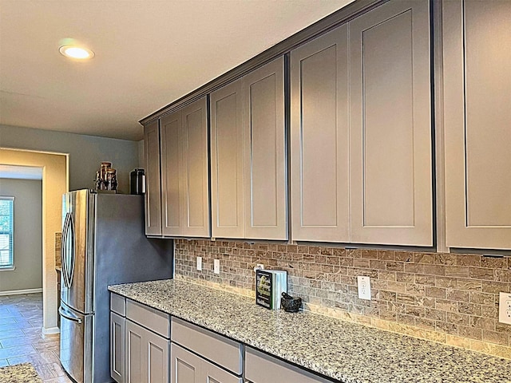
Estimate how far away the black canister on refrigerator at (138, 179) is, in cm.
407.8
